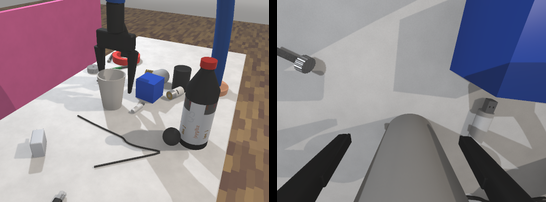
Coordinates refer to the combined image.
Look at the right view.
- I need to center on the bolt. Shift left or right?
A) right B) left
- B
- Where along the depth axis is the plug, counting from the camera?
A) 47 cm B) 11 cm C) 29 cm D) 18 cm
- B
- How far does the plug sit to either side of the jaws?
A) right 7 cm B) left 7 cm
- A
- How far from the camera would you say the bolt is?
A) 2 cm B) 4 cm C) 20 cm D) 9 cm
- D
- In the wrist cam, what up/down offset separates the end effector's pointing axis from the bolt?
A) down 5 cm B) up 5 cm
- B
